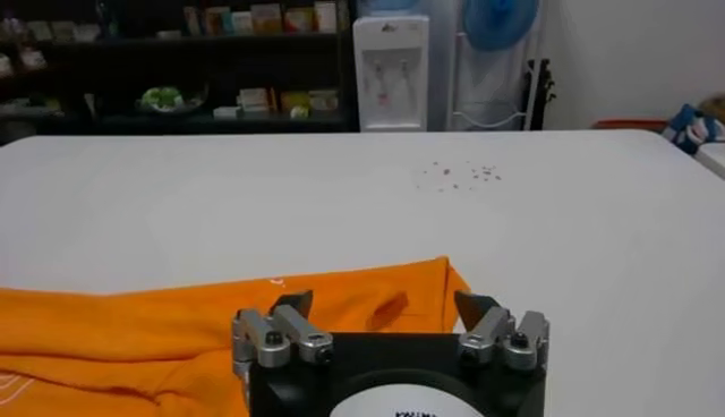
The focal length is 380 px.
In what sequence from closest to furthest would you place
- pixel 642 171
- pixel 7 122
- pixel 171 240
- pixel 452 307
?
1. pixel 452 307
2. pixel 171 240
3. pixel 642 171
4. pixel 7 122

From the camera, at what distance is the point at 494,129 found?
1.645m

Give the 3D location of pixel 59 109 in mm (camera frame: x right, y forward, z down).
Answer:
(-1800, 2178, -604)

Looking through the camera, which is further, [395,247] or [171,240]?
[171,240]

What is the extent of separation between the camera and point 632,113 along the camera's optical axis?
1.770m

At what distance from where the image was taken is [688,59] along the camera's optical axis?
1621mm

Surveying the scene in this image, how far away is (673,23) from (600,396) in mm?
1964

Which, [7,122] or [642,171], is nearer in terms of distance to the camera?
[642,171]

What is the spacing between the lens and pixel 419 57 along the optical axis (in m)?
1.465

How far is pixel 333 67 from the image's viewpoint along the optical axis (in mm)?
1884

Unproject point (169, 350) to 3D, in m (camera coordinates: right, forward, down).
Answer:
(-0.154, 0.291, 0.108)

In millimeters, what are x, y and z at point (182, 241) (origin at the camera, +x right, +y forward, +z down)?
(-209, 424, 33)

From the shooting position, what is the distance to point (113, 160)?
647 millimetres

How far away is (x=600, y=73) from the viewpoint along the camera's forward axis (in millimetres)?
1702

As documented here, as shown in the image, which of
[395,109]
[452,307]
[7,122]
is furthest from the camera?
[7,122]

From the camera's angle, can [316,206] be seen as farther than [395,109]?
No

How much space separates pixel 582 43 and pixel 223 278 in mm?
1876

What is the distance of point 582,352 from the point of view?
27.4cm

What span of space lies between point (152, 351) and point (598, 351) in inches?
13.33

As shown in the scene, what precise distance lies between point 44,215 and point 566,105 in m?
1.976

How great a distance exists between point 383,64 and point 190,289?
134.7 centimetres

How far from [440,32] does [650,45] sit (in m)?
0.910

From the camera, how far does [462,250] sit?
38.0 cm
